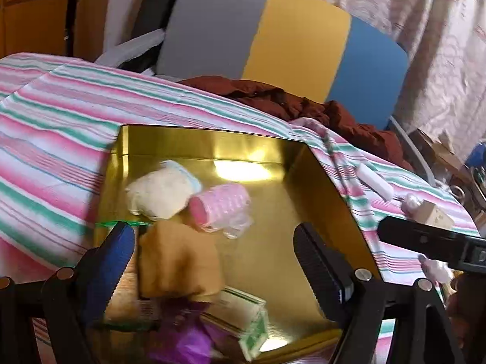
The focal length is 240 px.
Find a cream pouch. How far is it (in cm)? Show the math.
Pixel: (160, 191)
Opposite edges: (149, 172), (176, 214)
Apparent span = √((176 − 149)² + (214 − 172)²) = 50 px
Real span ≈ 5.2 cm
Depth = focal length × real span ÷ apparent span = 240 × 5.2 ÷ 50 = 25.0 cm
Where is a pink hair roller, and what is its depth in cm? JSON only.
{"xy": [219, 206], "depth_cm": 24.3}
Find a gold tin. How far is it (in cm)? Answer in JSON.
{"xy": [332, 189], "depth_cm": 28.5}
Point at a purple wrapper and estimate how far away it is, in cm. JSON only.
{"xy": [186, 342], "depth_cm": 11.9}
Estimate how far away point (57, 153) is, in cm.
28.2
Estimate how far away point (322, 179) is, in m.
0.304
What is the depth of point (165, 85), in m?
0.497
